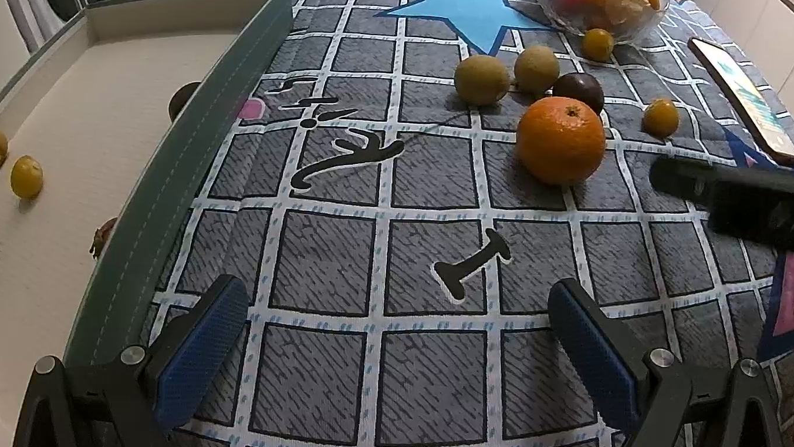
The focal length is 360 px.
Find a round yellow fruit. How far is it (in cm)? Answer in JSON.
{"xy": [482, 79], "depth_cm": 16.3}
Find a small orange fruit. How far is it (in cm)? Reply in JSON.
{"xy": [561, 135], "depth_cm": 12.7}
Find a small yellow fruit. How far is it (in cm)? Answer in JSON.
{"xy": [597, 42], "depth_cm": 20.8}
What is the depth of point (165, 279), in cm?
11.1
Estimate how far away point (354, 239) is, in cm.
12.7
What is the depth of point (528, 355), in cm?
10.3
